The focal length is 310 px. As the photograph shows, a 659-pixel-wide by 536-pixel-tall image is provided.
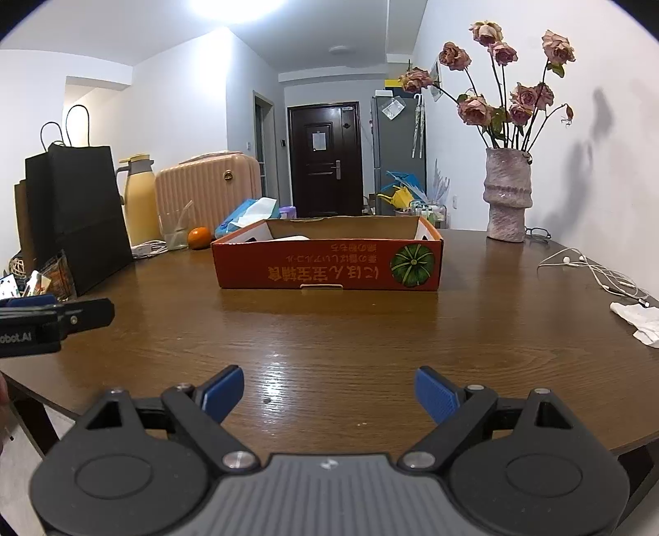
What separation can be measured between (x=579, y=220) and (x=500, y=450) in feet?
2.753

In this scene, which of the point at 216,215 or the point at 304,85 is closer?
the point at 216,215

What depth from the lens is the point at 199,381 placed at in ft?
0.786

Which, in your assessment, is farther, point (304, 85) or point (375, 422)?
point (304, 85)

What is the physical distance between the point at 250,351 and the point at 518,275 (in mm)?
431

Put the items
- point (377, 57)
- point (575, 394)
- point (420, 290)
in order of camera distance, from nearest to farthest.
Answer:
point (575, 394)
point (420, 290)
point (377, 57)

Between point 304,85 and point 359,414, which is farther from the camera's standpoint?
point 304,85

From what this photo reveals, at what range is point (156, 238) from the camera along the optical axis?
2.778 ft

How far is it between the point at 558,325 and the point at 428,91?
2882 millimetres

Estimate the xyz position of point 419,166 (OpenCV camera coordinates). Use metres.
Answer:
(0.928, -1.381, 2.936)

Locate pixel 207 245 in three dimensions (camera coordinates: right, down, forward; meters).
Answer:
(-0.320, -0.137, 0.745)

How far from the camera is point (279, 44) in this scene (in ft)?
9.213

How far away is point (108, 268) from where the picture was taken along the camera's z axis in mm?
573

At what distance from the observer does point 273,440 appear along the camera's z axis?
181mm

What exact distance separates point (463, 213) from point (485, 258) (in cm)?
139.7

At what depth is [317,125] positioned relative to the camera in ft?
14.570

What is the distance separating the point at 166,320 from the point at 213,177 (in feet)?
1.722

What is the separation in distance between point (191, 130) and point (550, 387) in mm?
3404

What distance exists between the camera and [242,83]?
9.126ft

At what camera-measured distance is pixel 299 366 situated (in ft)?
0.851

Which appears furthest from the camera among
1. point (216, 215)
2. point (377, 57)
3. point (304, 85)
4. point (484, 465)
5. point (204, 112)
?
point (304, 85)

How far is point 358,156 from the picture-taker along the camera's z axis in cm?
457.2

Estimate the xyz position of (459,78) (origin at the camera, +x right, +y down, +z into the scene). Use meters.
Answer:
(0.791, -1.354, 1.413)
